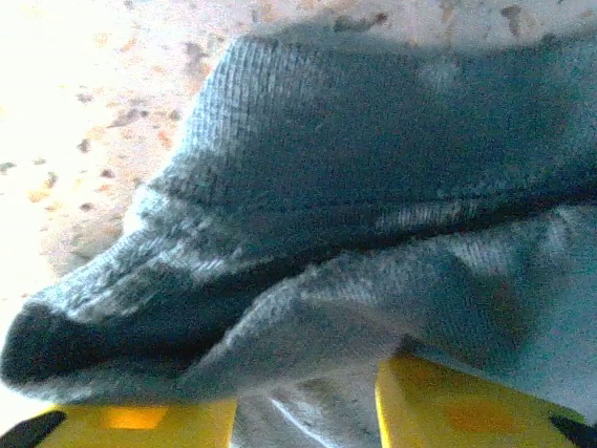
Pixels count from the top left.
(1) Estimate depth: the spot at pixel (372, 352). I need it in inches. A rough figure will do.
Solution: roughly 3 inches
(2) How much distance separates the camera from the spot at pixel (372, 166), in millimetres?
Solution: roughly 73 millimetres
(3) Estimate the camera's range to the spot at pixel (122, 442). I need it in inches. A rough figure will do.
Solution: roughly 2 inches
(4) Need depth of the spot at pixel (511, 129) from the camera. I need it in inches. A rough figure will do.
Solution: roughly 3 inches
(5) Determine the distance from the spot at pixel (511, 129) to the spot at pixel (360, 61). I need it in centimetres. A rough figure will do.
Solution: roughly 3 centimetres
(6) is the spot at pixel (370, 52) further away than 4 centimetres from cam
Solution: yes
